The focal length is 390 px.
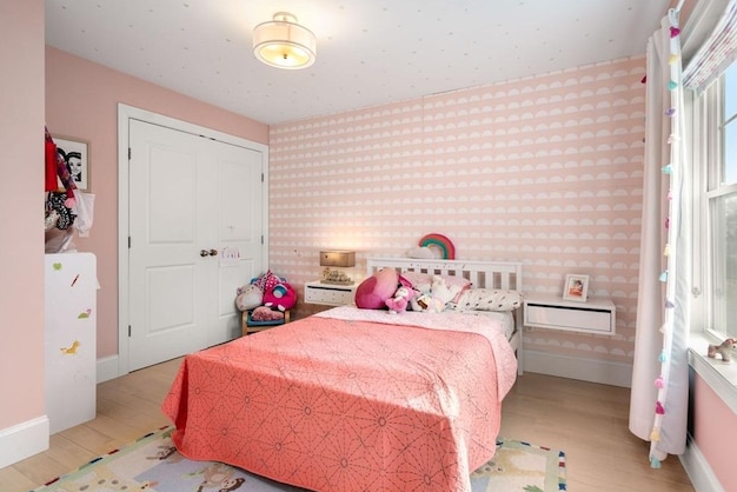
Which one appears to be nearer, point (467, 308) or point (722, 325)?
point (722, 325)

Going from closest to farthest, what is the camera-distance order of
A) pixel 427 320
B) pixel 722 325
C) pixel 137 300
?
pixel 722 325
pixel 427 320
pixel 137 300

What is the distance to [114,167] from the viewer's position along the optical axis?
10.5ft

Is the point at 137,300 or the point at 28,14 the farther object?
the point at 137,300

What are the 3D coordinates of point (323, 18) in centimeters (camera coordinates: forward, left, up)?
(240, 28, 142)

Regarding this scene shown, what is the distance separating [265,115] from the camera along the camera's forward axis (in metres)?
4.36

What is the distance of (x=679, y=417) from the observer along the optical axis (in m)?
1.90

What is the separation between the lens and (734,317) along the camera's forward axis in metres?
1.79

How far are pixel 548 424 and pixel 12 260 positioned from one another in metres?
3.17

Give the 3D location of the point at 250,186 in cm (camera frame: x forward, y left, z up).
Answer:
(450, 138, 69)

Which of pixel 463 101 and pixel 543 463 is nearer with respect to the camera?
pixel 543 463

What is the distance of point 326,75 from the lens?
3266mm

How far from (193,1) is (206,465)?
101 inches

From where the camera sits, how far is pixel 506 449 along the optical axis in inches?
83.3

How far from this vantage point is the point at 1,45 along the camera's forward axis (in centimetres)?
195

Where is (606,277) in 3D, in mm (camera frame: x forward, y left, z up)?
(3042, -1880, -245)

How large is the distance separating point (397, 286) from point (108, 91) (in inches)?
112

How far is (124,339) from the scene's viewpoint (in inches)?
129

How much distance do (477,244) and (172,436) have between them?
2.72 metres

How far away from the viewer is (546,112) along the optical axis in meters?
3.23

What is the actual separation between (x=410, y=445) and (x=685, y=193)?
1.79 metres

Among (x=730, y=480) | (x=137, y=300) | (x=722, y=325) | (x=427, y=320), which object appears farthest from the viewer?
(x=137, y=300)

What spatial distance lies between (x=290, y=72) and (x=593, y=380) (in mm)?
3532
